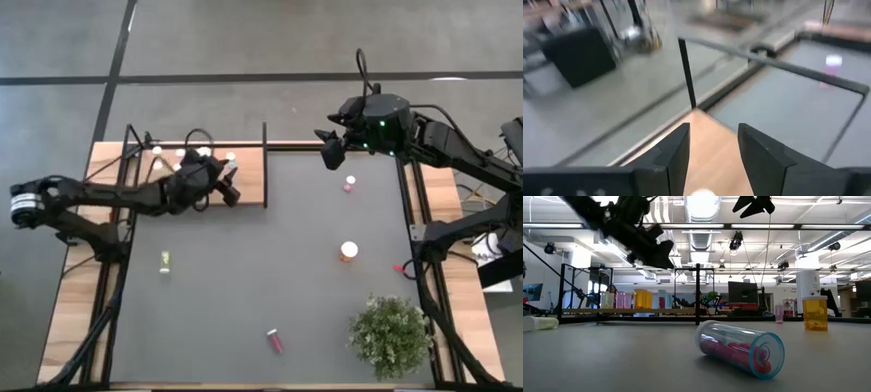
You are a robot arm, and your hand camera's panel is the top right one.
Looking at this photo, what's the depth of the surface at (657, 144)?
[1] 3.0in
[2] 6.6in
1
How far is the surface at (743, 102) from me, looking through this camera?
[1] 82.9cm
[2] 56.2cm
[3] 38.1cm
3
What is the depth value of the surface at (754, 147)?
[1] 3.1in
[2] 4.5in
1
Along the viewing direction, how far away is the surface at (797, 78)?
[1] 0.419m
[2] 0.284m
1
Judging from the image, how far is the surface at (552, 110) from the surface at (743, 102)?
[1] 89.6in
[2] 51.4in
1
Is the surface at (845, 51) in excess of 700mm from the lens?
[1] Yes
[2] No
2
